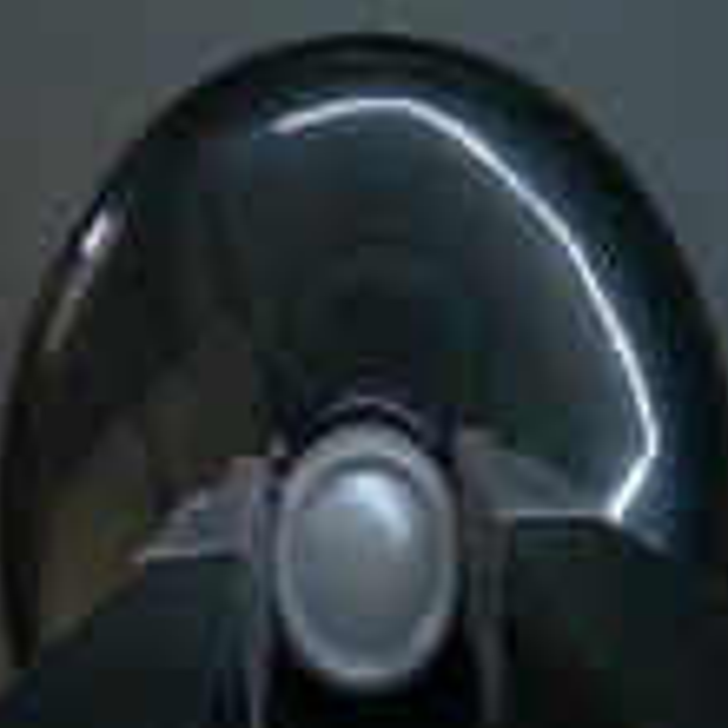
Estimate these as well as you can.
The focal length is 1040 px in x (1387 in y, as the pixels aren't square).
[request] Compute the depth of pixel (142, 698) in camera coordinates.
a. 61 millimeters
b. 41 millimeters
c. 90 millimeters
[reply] c.
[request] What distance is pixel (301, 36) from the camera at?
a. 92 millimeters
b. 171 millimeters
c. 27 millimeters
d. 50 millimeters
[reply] b.
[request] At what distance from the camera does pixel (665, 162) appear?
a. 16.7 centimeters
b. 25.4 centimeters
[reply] a.
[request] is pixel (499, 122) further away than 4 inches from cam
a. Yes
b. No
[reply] a.
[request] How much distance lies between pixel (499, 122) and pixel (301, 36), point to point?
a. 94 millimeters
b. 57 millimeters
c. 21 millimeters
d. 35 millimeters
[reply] d.
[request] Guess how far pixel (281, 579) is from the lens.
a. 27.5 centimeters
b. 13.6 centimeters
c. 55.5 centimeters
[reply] b.
